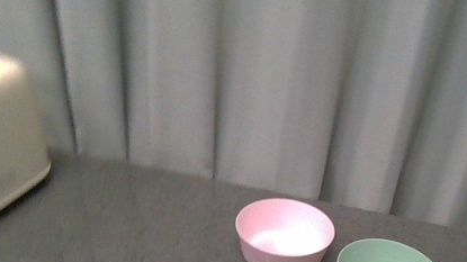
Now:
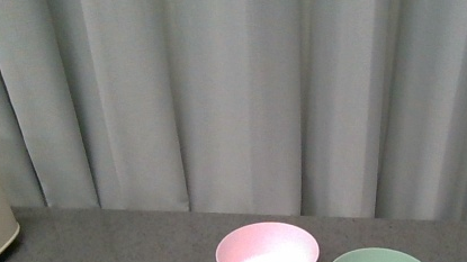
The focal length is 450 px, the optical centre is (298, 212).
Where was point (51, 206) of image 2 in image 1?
[81, 150]
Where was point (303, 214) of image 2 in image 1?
[321, 199]
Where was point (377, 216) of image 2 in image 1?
[392, 213]
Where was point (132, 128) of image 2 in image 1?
[173, 88]
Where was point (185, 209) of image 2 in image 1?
[208, 176]
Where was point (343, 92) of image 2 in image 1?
[382, 87]
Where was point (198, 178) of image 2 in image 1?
[227, 147]
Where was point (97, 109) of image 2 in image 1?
[142, 65]
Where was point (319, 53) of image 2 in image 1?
[365, 45]
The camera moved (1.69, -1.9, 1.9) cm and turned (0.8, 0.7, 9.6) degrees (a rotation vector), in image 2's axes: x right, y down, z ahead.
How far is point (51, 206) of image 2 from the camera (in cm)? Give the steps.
Same point in image 1: (81, 150)
Lens distortion: small
Corrected for the turn = (81, 150) rotated by (-0.8, -0.7, -9.6) degrees = (68, 194)
Shift in x = 68 - 51 = 17 px
Pixels from centre = 68 - 298 = -230 px
Depth = (focal length * move right - pixels from centre * move ahead) / shift = (450 * 1.69 - (-230) * 1.9) / 17 = (760.5 - (-437)) / 17 = 1197.5 / 17 = 70.4 cm
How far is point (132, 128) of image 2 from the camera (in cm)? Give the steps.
Same point in image 1: (173, 88)
Lens distortion: small
Corrected for the turn = (173, 88) rotated by (-0.8, -0.7, -9.6) degrees = (149, 117)
Shift in x = 149 - 132 = 17 px
Pixels from centre = 149 - 298 = -149 px
Depth = (focal length * move right - pixels from centre * move ahead) / shift = (450 * 1.69 - (-149) * 1.9) / 17 = (760.5 - (-283.1)) / 17 = 1043.6 / 17 = 61.4 cm
